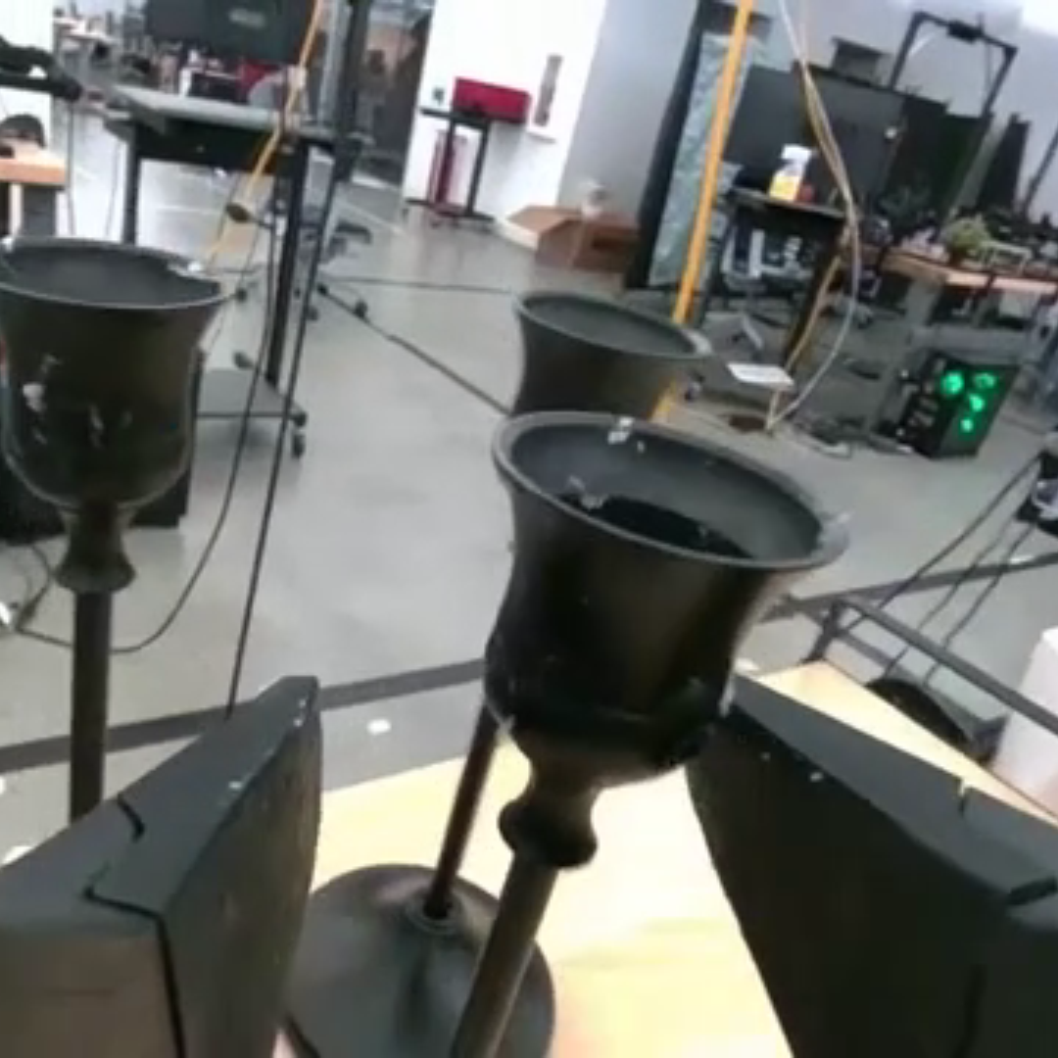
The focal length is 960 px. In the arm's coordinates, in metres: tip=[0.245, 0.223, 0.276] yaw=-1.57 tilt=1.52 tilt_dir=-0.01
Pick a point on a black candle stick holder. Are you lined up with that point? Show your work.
Black candle stick holder: pixel (101, 307)
Where the gripper would land if lowered straight down: (495, 704)
Offset right in the picture ≈ -0.052 m
Offset up in the picture ≈ 0.015 m
Picture right, in the arm's axes = (cos(yaw), sin(yaw)) = (cos(-1.57), sin(-1.57)) = (0.001, -1.000)
Picture up, in the arm's axes = (-sin(yaw), cos(yaw)) = (1.000, 0.001)
Move = offset right × picture right + offset up × picture up = -0.052 × (0.001, -1.000) + 0.015 × (1.000, 0.001) = (0.015, 0.052) m
Goal = tip + move = (0.245, 0.223) + (0.015, 0.052) = (0.260, 0.275) m
Length of the move = √(0.015² + 0.052²) = 0.054 m
Lined up (within 0.02 m)? 0.054 ≥ 0.02, so no
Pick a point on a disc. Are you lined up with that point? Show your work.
Disc: pixel (383, 959)
Where the gripper would land if lowered straight down: (495, 704)
Offset right in the picture ≈ 0.009 m, after correcting for the viewing angle (in raw pixels, the point is left of the landing spot)
Offset up in the picture ≈ 0.069 m, after correcting for the viewing angle (in raw pixels, the point is below the landing spot)
Picture right, in the arm's axes = (cos(yaw), sin(yaw)) = (cos(-1.57), sin(-1.57)) = (0.001, -1.000)
Picture up, in the arm's axes = (-sin(yaw), cos(yaw)) = (1.000, 0.001)
Move = offset right × picture right + offset up × picture up = 0.009 × (0.001, -1.000) + 0.069 × (1.000, 0.001) = (0.069, -0.009) m
Goal = tip + move = (0.245, 0.223) + (0.069, -0.009) = (0.314, 0.214) m
Length of the move = √(0.069² + (-0.009)²) = 0.070 m
Lined up (within 0.02 m)? 0.070 ≥ 0.02, so no
